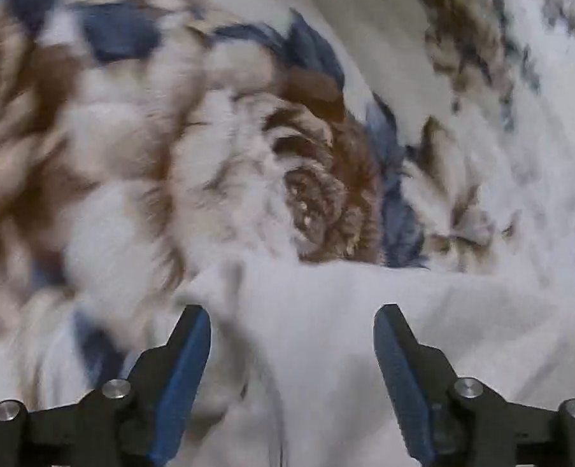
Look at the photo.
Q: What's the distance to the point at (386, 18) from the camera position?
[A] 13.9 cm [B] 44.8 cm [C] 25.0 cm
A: [C] 25.0 cm
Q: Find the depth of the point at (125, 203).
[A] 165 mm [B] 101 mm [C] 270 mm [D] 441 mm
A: [A] 165 mm
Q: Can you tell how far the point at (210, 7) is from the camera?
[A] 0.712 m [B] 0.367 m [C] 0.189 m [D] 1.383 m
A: [C] 0.189 m
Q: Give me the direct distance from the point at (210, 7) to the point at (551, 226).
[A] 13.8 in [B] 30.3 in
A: [A] 13.8 in
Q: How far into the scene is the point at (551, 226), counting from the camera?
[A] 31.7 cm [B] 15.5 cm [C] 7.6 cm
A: [A] 31.7 cm
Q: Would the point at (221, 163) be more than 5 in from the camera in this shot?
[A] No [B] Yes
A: [B] Yes
